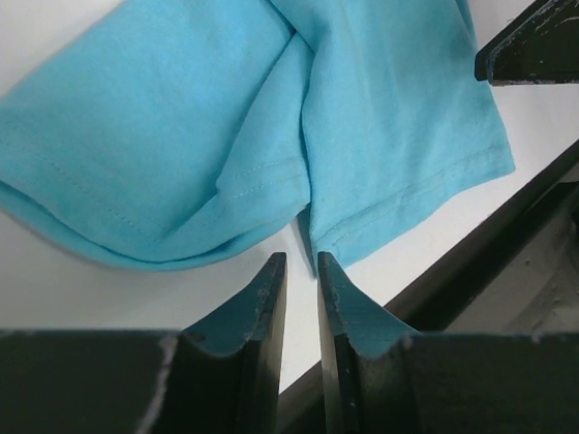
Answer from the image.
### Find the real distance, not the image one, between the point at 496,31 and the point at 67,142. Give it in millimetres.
approximately 255mm

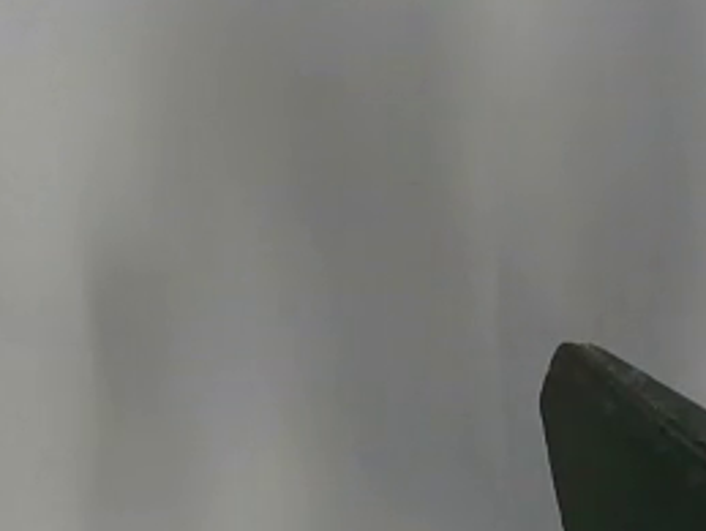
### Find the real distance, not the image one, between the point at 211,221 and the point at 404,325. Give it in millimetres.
approximately 41mm

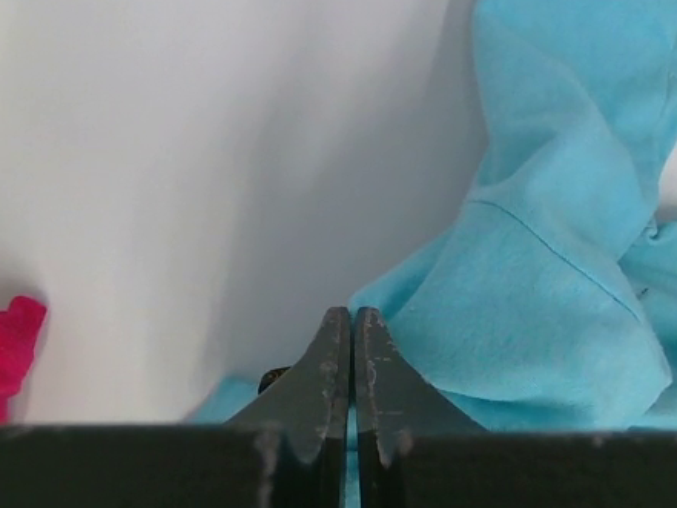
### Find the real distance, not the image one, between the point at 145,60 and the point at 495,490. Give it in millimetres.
approximately 232mm

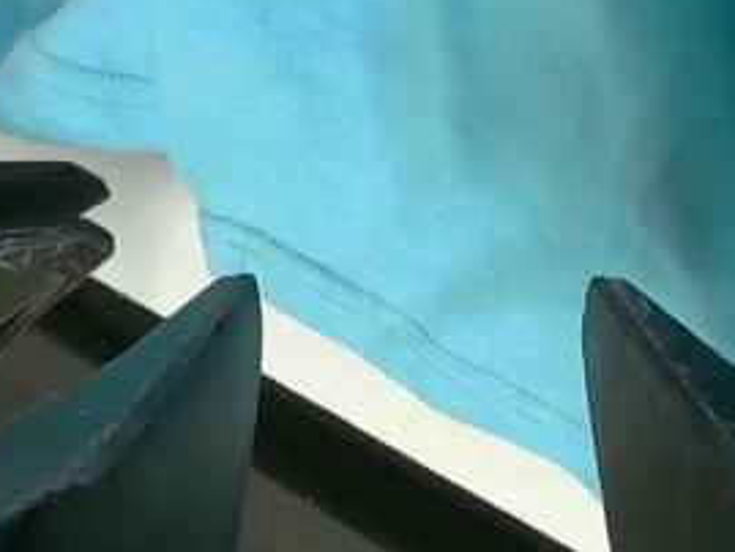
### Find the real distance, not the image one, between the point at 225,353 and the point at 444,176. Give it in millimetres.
approximately 70mm

